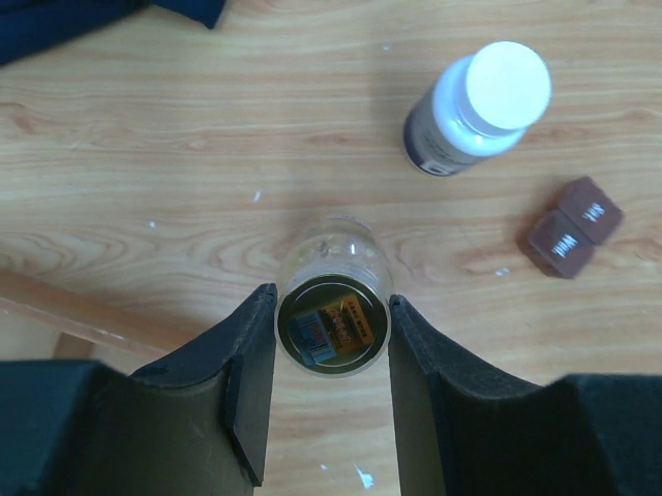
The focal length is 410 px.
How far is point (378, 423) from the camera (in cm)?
25.7
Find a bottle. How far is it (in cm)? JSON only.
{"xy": [479, 109], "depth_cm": 17.3}
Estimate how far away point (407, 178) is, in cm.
25.9
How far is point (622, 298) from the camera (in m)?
0.275
